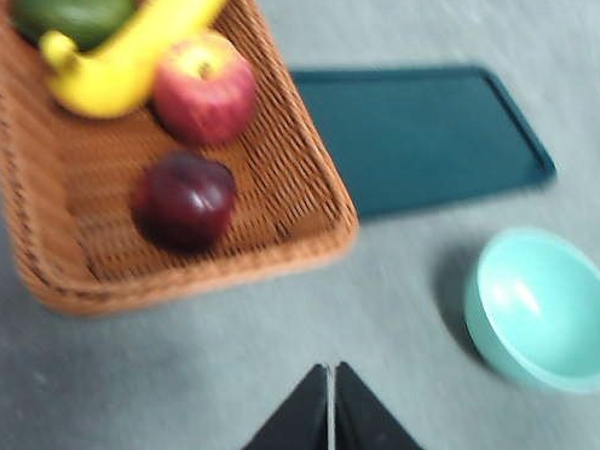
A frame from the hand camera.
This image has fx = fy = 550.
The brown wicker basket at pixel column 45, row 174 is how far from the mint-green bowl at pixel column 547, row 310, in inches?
They're about 15.0 in apart.
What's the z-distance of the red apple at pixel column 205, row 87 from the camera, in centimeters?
That's 36.6 cm.
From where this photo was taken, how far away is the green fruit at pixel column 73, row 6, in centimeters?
The depth is 38.7 cm.
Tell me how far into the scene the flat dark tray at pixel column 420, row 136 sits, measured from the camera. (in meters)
I'd say 0.511 m.
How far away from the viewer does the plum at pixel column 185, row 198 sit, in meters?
Its depth is about 0.326 m.
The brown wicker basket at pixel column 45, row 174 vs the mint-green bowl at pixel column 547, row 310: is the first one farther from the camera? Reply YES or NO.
NO.
